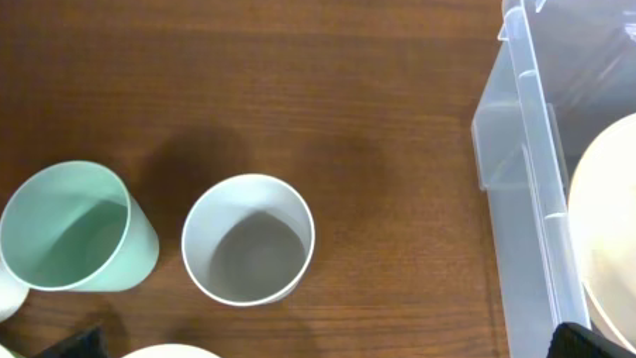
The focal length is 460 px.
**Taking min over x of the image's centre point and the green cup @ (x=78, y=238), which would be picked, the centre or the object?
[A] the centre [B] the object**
[B]

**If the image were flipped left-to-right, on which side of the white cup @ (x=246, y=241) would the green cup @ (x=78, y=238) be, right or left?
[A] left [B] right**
[B]

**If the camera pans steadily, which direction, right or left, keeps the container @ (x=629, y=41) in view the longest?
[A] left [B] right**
[B]

